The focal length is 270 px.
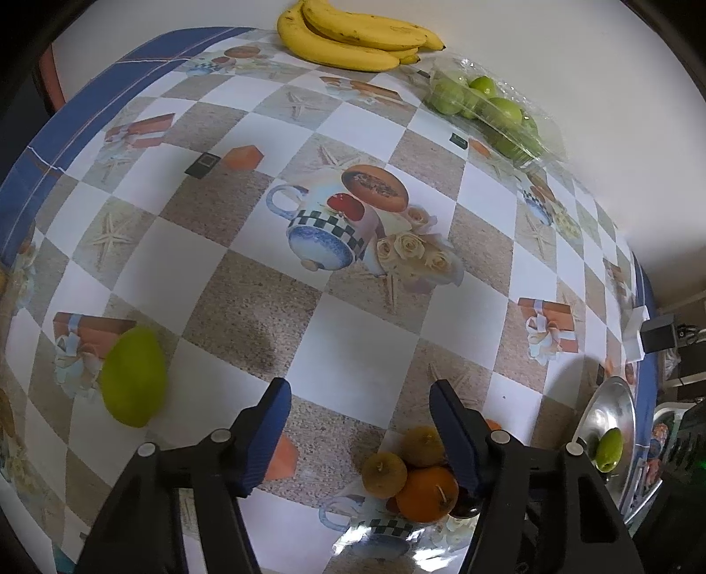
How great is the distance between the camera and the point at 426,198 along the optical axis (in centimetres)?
20.0

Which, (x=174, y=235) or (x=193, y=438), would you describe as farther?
(x=174, y=235)

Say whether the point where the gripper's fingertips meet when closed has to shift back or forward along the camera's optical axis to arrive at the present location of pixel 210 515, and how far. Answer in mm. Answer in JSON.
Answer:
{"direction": "back", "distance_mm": 86}

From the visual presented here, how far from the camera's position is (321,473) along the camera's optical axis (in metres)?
0.136

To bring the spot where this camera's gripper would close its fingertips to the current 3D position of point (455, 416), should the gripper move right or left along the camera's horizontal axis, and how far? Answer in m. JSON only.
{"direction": "right", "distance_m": 0.035}

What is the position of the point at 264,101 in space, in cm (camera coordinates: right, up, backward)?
(-8.7, 19.6, -18.8)

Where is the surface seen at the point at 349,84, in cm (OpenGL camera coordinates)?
(-0.9, 24.8, -22.2)

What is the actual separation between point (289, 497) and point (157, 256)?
17.1 centimetres

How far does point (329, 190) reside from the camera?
0.588ft

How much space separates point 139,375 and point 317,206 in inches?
5.92

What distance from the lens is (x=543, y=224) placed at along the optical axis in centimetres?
23.9

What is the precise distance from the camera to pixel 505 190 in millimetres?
232

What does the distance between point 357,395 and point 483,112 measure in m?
0.319

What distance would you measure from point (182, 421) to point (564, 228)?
41.7 cm

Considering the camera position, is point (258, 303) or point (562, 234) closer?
point (258, 303)

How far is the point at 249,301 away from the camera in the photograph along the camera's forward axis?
15.0 centimetres

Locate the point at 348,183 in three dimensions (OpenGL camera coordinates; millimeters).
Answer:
(-7, 94, -185)

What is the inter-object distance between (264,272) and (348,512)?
0.514ft

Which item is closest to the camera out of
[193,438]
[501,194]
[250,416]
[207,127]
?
[250,416]

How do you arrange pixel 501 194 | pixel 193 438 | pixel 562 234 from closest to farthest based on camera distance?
pixel 193 438
pixel 501 194
pixel 562 234

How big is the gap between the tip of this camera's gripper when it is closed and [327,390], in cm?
2.8

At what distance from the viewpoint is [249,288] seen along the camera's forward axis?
152 millimetres

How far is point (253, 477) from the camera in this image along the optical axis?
7.1 centimetres

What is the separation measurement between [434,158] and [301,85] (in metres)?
0.159

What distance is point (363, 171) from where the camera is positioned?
7.52 inches

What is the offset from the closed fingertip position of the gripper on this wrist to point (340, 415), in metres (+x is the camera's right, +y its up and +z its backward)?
(-0.009, -0.025, -0.017)

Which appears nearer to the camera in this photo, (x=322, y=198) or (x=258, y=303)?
(x=258, y=303)
